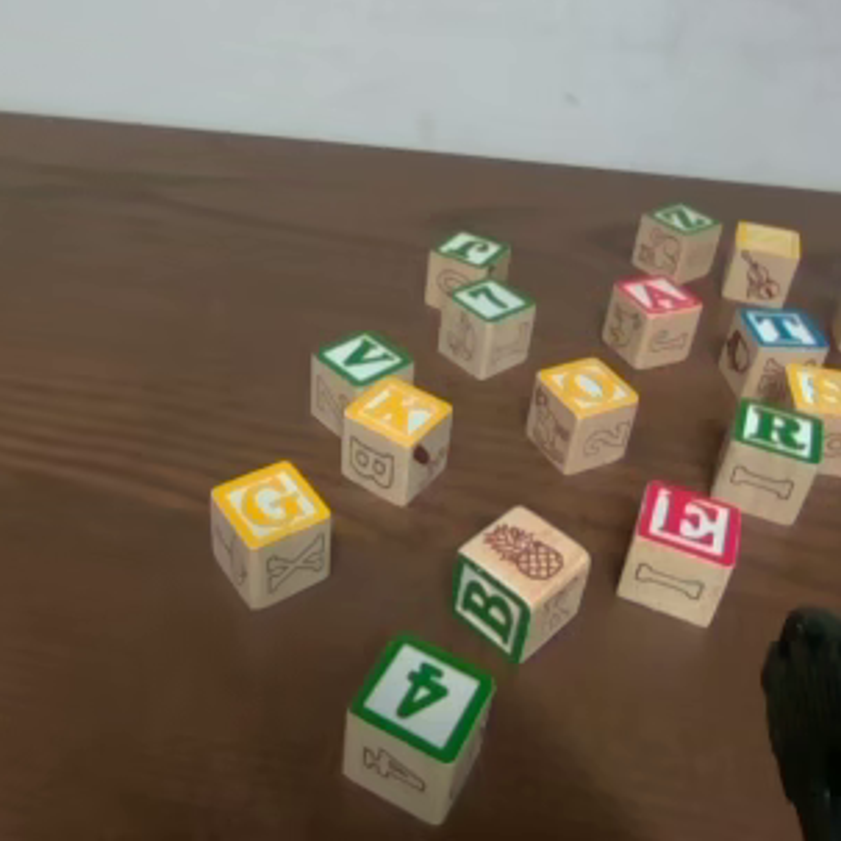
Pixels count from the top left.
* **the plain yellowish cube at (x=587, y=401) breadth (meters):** 0.039
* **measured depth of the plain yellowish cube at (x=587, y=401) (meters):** 0.337
